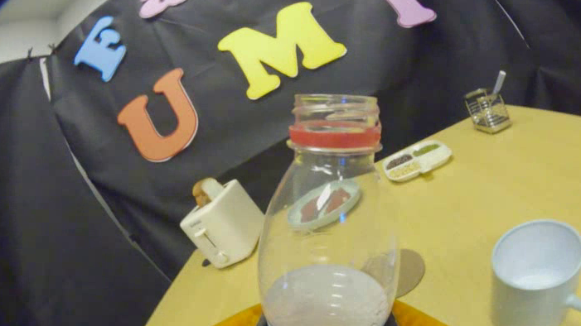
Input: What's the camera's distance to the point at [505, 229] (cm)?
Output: approx. 27.2 cm
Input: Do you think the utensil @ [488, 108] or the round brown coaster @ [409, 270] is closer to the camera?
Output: the round brown coaster
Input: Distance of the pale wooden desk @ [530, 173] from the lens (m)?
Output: approx. 0.341 m
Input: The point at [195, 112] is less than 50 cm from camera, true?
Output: no
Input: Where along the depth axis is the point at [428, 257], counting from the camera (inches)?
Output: approx. 12.3 in
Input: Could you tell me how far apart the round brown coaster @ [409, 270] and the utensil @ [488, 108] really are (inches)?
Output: approx. 20.6 in
